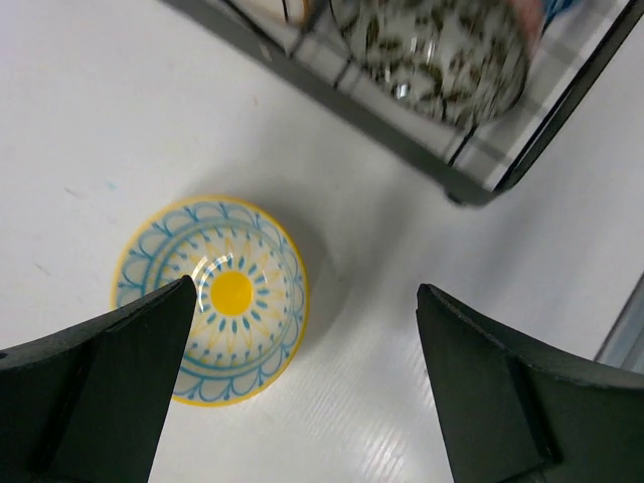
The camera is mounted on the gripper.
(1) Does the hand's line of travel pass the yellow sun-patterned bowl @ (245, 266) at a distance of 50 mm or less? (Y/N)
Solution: N.
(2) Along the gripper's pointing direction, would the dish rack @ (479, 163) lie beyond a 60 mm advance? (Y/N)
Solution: Y.
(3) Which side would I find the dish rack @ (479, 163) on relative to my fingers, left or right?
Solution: Right, judging by the image.
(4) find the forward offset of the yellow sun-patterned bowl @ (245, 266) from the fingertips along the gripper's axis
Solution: I'd say 3.2 in.
